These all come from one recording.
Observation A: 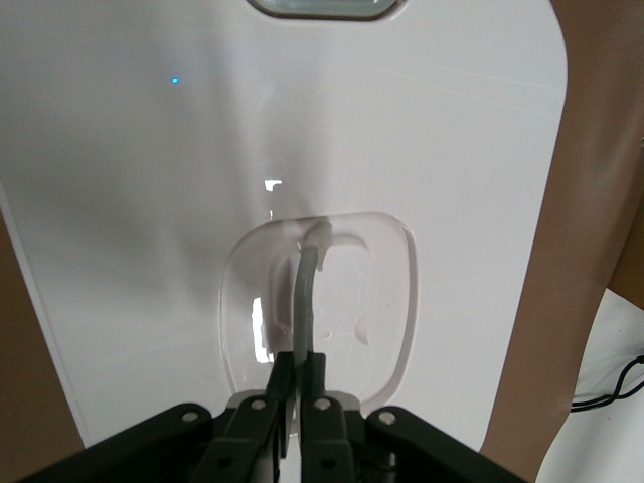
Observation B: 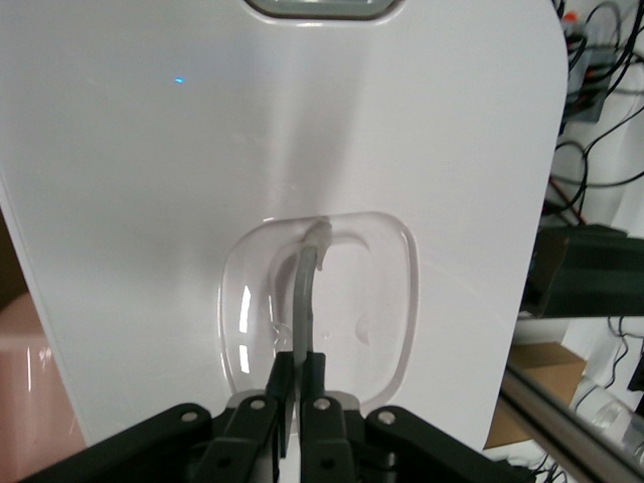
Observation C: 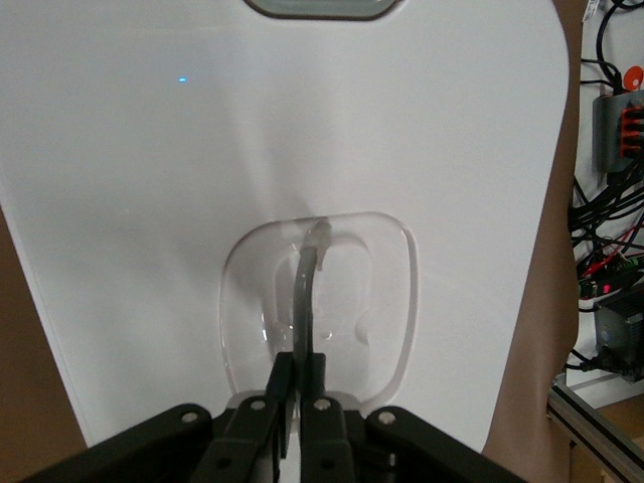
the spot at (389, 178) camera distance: 0.18 m
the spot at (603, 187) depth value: 0.51 m
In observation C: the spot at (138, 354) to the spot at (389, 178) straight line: 0.14 m
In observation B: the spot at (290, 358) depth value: 0.15 m
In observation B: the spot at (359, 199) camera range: 0.19 m
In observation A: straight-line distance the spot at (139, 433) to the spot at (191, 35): 0.14 m
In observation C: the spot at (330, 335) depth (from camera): 0.20 m
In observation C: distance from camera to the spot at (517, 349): 0.55 m
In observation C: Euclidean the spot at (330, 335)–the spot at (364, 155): 0.09 m
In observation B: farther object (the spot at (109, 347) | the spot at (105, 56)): The spot at (109, 347)
